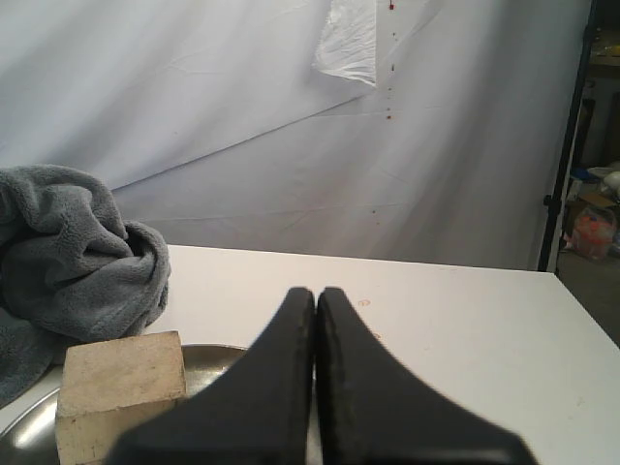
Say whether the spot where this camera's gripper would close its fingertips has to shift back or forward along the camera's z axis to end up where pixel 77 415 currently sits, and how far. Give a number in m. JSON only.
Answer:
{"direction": "forward", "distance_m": 0.173}

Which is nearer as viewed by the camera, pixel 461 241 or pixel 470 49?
pixel 470 49

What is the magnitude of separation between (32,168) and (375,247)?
0.979m

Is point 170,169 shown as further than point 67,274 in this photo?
Yes

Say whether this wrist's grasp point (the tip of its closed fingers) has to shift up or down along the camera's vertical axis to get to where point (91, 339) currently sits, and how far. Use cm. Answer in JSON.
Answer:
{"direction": "down", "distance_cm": 8.2}

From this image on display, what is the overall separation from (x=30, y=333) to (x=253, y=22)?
883mm

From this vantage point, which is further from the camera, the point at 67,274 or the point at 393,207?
the point at 393,207

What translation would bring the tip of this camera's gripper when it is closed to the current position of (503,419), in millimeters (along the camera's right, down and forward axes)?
(169, 149, 304)

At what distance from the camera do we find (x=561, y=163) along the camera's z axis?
1228 mm

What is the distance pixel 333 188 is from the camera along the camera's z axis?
1.253m

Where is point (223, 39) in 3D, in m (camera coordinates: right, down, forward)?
(-0.201, -0.406, 1.122)

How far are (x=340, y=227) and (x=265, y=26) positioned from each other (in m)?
0.536

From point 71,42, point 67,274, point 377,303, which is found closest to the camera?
point 67,274

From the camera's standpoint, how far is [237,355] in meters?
0.466

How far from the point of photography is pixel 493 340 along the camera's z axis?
540mm

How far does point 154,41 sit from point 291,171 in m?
0.442

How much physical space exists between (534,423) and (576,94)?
987 millimetres

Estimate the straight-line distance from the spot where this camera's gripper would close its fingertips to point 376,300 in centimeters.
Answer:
50.4

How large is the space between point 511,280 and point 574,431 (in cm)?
29.1

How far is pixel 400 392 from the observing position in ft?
0.230

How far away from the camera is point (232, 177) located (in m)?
1.228

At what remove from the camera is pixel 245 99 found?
1.166 m

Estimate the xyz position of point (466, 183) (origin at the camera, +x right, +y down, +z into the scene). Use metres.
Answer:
(0.415, -0.078, 1.264)

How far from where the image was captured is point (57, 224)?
1.404 feet

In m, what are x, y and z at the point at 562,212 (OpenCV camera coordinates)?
(0.668, -0.001, 1.270)

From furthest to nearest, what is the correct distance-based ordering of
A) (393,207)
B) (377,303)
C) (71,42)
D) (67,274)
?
(393,207), (71,42), (377,303), (67,274)

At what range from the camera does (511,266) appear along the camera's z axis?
1.340 meters
